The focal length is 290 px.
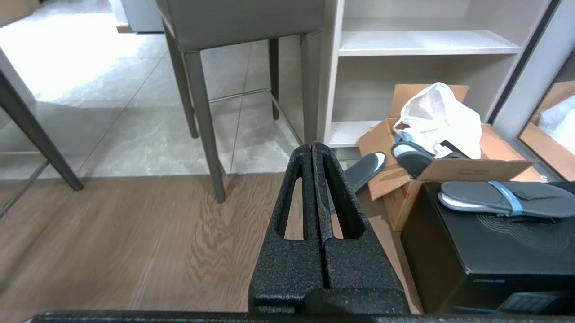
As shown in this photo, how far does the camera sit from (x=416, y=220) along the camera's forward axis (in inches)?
30.22

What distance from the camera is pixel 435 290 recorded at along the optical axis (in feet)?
2.176

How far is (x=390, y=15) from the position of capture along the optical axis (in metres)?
1.070

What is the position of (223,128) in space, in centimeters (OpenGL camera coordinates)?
(-30.0, 15.3, -132.7)

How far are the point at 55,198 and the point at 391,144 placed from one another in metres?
1.152

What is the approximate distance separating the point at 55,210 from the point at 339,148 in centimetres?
102.9

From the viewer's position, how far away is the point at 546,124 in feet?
2.616

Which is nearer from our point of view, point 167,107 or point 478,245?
point 478,245

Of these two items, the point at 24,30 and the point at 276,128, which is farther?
the point at 24,30

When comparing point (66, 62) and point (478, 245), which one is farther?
point (66, 62)

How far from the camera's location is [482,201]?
0.625m

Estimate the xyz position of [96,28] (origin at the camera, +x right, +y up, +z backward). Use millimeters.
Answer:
(-1642, 1145, -2460)

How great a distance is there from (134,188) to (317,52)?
2.583ft

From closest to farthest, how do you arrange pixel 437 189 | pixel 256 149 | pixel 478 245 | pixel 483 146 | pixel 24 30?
1. pixel 478 245
2. pixel 437 189
3. pixel 483 146
4. pixel 256 149
5. pixel 24 30

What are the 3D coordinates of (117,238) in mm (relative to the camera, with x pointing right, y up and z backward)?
(-526, -235, -886)

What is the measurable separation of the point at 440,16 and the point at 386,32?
12.17 inches

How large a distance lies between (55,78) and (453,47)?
6.839ft

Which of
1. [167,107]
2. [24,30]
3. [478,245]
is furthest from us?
[24,30]

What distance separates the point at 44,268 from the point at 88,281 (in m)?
0.153

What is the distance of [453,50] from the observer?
83.6cm

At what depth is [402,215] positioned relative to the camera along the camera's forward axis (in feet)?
2.787

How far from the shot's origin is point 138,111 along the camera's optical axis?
4.720 feet

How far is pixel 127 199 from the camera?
1002 mm
